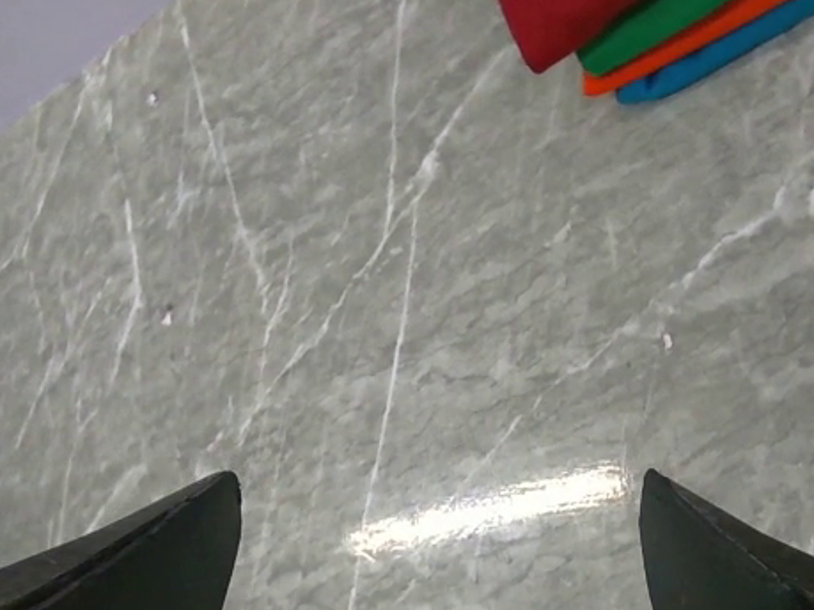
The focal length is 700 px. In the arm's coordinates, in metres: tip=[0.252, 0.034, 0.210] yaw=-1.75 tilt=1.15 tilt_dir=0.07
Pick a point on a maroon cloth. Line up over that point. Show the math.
Maroon cloth: at (555, 16)
Spot straight below the gripper: (669, 521)
Error right in the image ≈ -0.016 m
Error up in the image ≈ 0.217 m
Image right, in the arm's axes = (cos(yaw), sin(yaw)) = (cos(-1.75), sin(-1.75)) = (-0.178, -0.984)
Image up, in the arm's axes = (-sin(yaw), cos(yaw)) = (0.984, -0.178)
Move = error right * image right + error up * image up = -0.016 * (-0.178, -0.984) + 0.217 * (0.984, -0.178) = (0.216, -0.023) m
Goal = tip + move = (0.252, 0.034) + (0.216, -0.023) = (0.468, 0.011) m
Length of the move = sqrt(0.216^2 + (-0.023)^2) = 0.217 m
Lined up before moving (within 0.02 m)? 0.217 >= 0.02, so no
